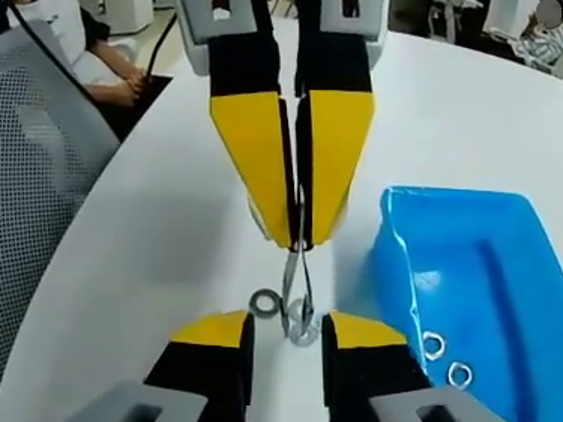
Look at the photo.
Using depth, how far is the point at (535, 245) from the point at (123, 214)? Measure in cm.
30.6 cm
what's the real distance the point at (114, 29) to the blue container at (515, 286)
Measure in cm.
371.9 cm
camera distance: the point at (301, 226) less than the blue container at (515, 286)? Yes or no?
yes
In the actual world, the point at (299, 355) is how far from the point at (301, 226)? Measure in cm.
10.9 cm
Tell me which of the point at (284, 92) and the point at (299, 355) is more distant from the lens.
the point at (284, 92)
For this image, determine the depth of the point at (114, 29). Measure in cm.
264.8 cm
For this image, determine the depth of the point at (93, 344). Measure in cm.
16.0 cm
